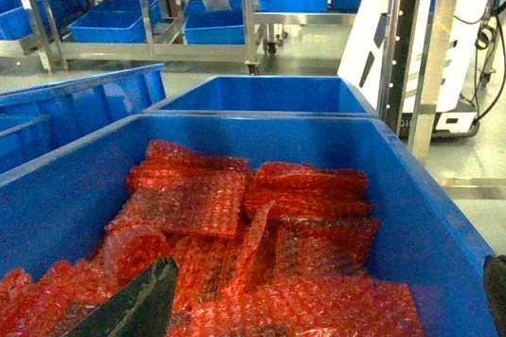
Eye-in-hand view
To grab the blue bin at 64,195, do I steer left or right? left
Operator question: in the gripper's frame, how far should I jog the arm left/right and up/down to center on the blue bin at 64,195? left 23.3 cm, down 12.2 cm
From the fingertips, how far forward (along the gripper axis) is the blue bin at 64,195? 23.1 cm
